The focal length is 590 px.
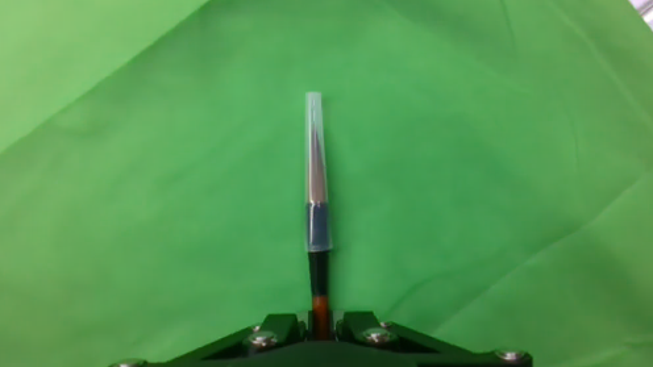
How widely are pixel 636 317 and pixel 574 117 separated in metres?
0.09

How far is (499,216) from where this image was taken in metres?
0.27

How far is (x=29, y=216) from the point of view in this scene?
0.876 ft

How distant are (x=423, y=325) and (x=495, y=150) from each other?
8.5cm

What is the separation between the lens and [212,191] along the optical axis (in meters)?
0.27

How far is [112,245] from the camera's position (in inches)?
10.55

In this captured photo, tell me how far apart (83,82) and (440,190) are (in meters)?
0.17

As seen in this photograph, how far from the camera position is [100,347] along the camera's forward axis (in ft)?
0.89

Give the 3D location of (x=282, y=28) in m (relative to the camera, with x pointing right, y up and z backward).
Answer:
(-0.020, 0.069, -0.262)

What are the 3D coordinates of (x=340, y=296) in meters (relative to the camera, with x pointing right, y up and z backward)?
(0.006, -0.051, -0.270)

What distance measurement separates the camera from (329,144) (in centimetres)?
26.6

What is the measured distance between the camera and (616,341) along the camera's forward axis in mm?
271

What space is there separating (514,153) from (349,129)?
0.244 ft

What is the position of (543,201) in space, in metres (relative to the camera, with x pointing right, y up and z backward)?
(0.097, -0.008, -0.267)

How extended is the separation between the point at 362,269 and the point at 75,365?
13.5 centimetres

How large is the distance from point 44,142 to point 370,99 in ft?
0.48

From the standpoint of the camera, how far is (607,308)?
27.0cm

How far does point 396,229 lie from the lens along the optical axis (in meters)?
0.27
